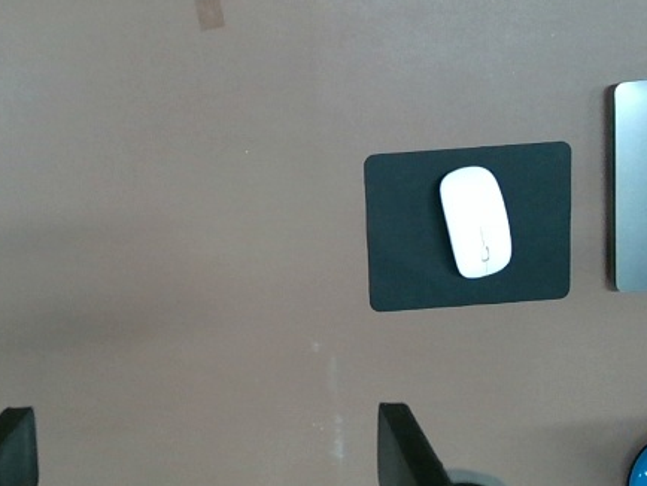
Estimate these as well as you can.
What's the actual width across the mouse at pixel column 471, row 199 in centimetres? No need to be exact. ~6 cm
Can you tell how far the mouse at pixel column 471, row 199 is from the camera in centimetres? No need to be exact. ~56 cm
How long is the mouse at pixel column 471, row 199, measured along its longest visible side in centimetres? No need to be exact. ~11 cm
